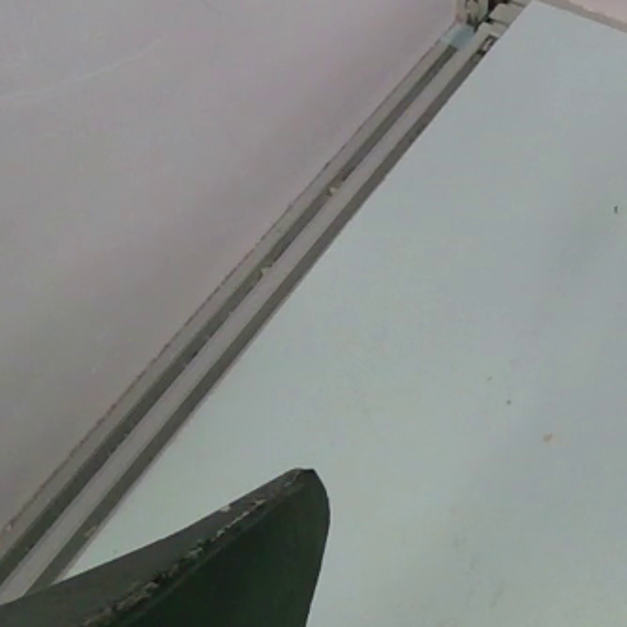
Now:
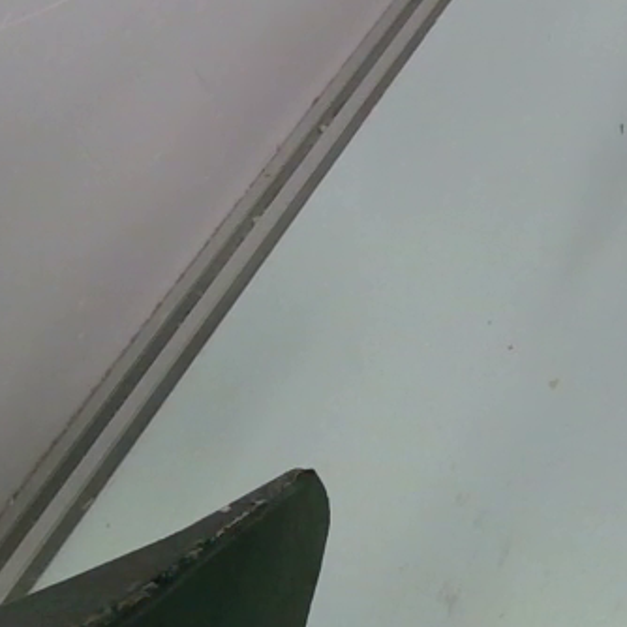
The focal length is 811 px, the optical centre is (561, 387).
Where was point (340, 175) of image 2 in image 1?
[353, 234]
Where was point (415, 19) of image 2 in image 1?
[425, 97]
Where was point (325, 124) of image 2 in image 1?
[335, 186]
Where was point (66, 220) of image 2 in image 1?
[96, 258]
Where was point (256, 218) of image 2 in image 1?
[265, 269]
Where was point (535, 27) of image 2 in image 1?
[539, 112]
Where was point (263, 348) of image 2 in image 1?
[274, 390]
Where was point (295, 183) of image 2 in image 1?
[305, 238]
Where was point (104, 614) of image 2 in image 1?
on the gripper
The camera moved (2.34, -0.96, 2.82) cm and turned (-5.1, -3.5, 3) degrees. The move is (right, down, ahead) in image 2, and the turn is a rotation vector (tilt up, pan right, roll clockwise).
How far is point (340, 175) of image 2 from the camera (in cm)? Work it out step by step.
Match in image 1: (353, 234)
Lens distortion: small
Without the rotation = (353, 234) rotated by (5.1, 3.5, -3) degrees = (392, 170)
Disparity in x = 392 − 340 = 52 px
Pixels from centre = 392 − 561 = -169 px
Depth = (focal length × move right − pixels from centre × move ahead) ÷ disparity = (811 × 2.34 − (-169) × 2.82) ÷ 52 = (1897.74 − (-476.58)) ÷ 52 = 2374.32 ÷ 52 = 45.7 cm
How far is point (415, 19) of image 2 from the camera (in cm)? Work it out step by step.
Match in image 1: (425, 97)
Lens distortion: small
Without the rotation = (425, 97) rotated by (5.1, 3.5, -3) degrees = (454, 22)
Disparity in x = 454 − 415 = 39 px
Pixels from centre = 454 − 561 = -107 px
Depth = (focal length × move right − pixels from centre × move ahead) ÷ disparity = (811 × 2.34 − (-107) × 2.82) ÷ 39 = (1897.74 − (-301.74)) ÷ 39 = 2199.48 ÷ 39 = 56.4 cm
